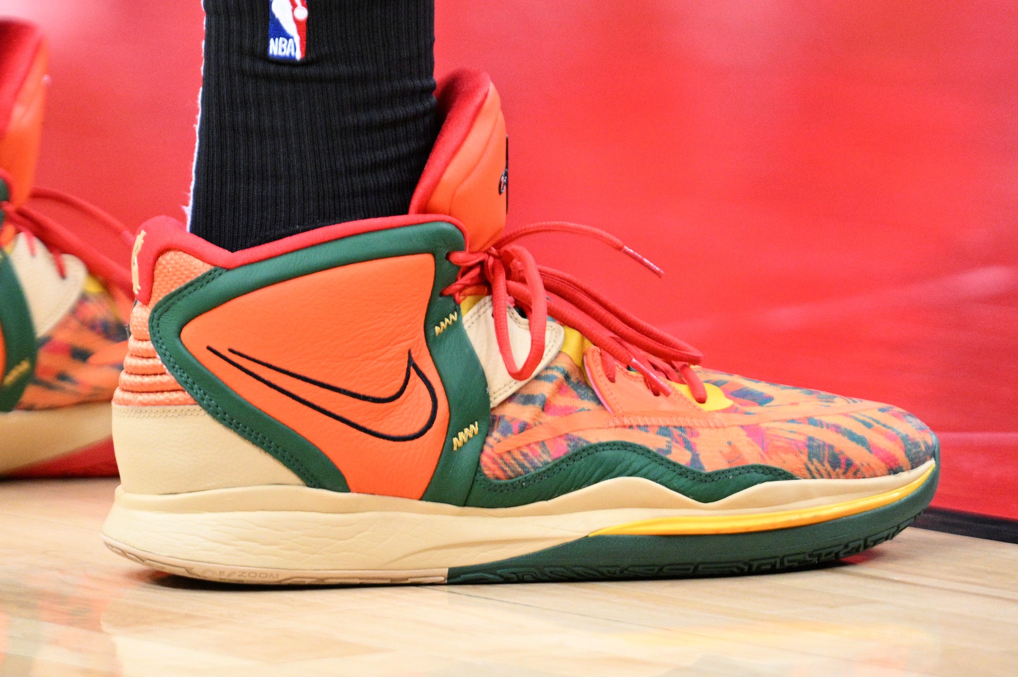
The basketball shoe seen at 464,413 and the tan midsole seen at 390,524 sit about 5.1 cm from each other.
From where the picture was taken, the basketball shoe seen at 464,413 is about 49.1 cm away.
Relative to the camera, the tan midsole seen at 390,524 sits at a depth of 47.8 cm.
